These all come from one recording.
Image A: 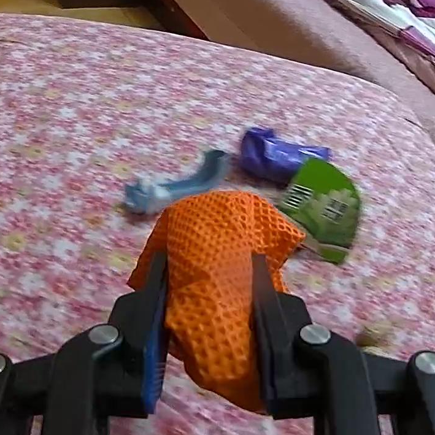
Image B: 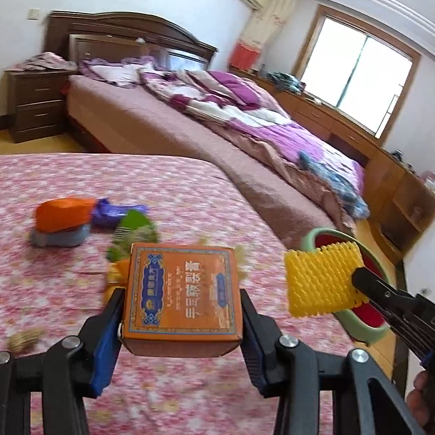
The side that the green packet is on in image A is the right.
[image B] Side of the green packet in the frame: left.
